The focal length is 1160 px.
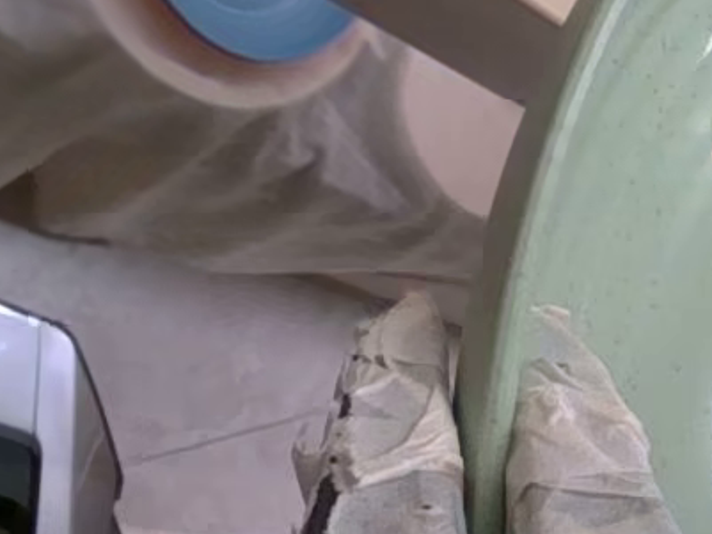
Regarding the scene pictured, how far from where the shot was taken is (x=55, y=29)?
674 millimetres

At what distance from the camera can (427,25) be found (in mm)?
338

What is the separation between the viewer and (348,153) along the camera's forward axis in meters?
0.834

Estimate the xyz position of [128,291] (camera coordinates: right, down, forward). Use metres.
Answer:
(-0.242, 0.030, 1.257)

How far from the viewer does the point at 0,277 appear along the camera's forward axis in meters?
1.161

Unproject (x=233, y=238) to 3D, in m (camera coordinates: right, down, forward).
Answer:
(-0.095, -0.020, 0.921)

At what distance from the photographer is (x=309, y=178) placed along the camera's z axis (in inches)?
32.90

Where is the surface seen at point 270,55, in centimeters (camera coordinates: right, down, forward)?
(-5.1, -12.8, 73.8)

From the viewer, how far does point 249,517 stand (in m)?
1.378

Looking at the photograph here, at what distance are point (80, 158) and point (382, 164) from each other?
210mm

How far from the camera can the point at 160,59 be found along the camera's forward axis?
704mm

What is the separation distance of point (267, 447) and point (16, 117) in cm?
73.5

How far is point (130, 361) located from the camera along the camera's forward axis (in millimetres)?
1264

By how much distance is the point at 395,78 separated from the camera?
0.823 meters
